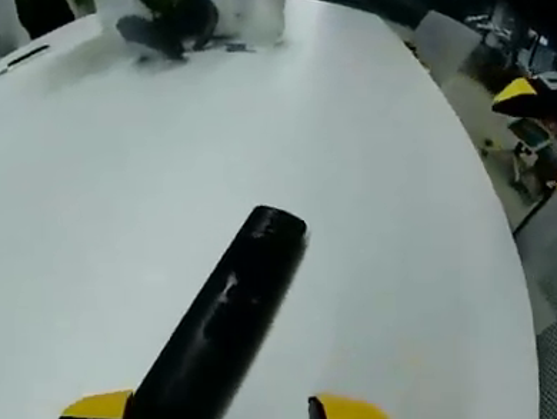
farther item, the surface at (152, 178) vs the surface at (420, 95): the surface at (420, 95)
distance from camera to the surface at (434, 45): 103 cm
the surface at (317, 416)–the surface at (362, 125) distance: 30 cm
camera depth of the surface at (362, 125): 32 cm
